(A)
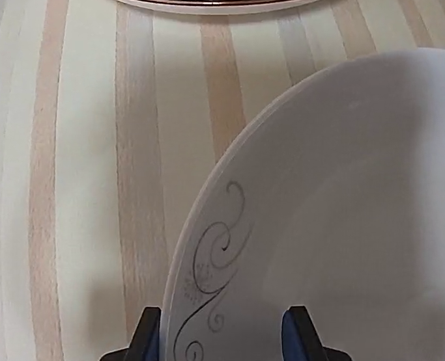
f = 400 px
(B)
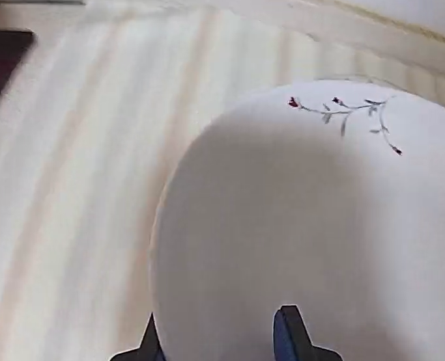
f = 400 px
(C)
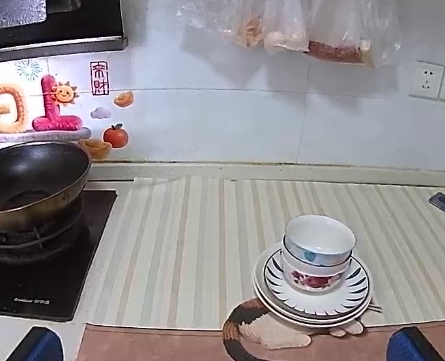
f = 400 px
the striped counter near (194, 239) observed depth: 0.791m.
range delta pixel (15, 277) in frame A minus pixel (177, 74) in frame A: -0.024m.
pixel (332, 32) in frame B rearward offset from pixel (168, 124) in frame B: 0.074m.
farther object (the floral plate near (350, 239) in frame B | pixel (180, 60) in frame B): Pixel (180, 60) in frame B.
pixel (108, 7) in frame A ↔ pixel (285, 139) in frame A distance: 0.122m.
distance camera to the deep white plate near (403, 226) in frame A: 0.135m.
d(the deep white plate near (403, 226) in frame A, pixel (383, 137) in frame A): 0.033m.
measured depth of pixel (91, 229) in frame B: 0.274m.
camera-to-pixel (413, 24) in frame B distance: 0.383m.
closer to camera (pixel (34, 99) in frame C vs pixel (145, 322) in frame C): Pixel (145, 322) in frame C.
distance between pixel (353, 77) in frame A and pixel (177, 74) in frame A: 0.078m.
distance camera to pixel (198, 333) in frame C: 0.586m.
